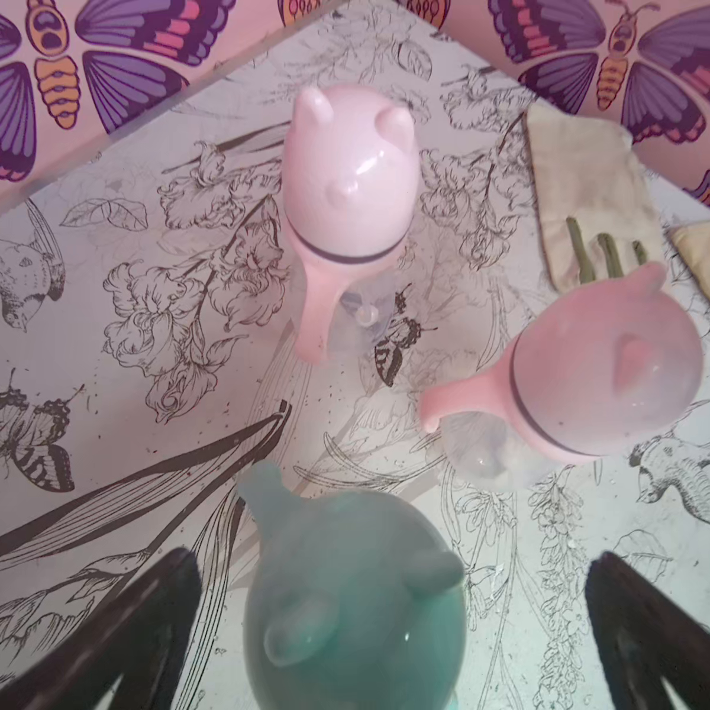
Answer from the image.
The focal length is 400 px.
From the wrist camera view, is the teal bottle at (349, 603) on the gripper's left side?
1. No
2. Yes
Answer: 2
